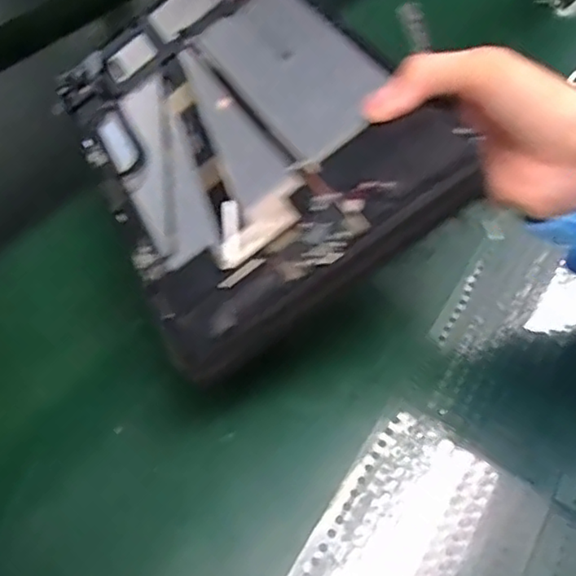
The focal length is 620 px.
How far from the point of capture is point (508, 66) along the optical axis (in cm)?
25.0

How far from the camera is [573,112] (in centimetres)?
24.6

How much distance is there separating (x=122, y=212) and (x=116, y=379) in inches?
3.42

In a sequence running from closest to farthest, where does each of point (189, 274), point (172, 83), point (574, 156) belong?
point (574, 156) < point (189, 274) < point (172, 83)

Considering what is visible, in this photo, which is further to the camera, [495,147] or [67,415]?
[67,415]

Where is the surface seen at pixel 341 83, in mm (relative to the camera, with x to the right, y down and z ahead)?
(25, -96, 291)

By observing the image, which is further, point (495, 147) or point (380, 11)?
point (380, 11)

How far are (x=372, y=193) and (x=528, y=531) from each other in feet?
0.53

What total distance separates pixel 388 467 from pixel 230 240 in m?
0.13

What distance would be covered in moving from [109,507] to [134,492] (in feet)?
0.04

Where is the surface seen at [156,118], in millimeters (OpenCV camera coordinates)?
(-73, -95, 338)

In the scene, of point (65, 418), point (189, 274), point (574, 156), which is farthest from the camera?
point (65, 418)

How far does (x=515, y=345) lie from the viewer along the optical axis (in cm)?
37.5

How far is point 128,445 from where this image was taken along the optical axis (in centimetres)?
30.4

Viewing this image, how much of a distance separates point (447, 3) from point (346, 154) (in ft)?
1.49

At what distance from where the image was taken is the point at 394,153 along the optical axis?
26.1 centimetres

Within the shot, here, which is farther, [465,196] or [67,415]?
[67,415]

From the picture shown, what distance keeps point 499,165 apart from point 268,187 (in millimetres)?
99

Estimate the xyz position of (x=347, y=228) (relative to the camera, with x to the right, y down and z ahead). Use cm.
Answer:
(2.4, -2.4, 25.3)

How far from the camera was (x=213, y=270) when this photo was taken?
0.897 ft

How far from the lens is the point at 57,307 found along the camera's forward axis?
0.36 meters

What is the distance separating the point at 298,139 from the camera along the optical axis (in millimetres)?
287

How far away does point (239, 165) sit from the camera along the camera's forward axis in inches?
11.58
